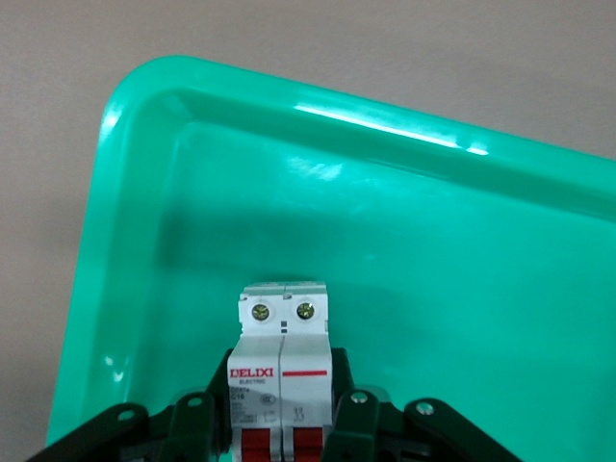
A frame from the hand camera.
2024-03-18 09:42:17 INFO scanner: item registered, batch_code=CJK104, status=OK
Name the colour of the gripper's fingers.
Black

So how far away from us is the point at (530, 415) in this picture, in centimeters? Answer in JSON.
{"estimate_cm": 21.0}

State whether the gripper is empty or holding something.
Holding something

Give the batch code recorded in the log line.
The batch code recorded is CJK104.

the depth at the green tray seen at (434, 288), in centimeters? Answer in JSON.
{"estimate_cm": 20.2}

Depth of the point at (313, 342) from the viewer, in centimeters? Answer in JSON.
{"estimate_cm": 14.1}

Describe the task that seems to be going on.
A gripper seems to be picking up a circuit breaker from a green tray or placing it there.

